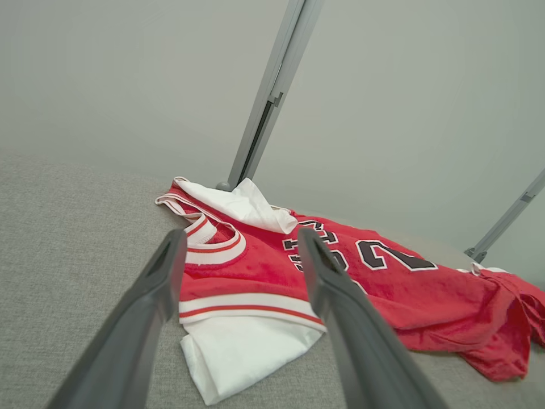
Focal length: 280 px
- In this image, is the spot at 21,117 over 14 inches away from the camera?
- Yes.
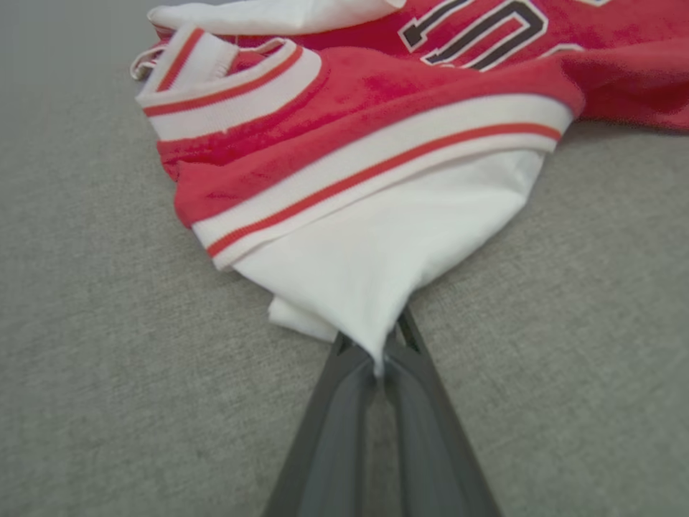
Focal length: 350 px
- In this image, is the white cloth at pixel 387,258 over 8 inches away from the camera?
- No.
